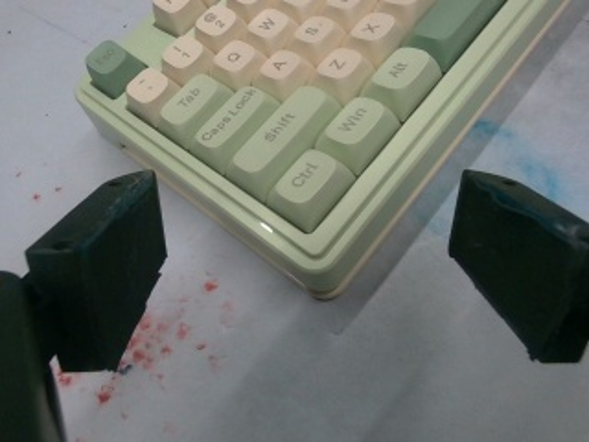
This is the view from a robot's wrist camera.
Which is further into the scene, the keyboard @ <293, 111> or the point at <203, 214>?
point at <203, 214>
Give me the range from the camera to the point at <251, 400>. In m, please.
0.120
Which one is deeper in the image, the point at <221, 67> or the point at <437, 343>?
point at <221, 67>
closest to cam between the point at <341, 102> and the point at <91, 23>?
point at <341, 102>
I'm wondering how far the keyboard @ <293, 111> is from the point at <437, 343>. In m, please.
0.082
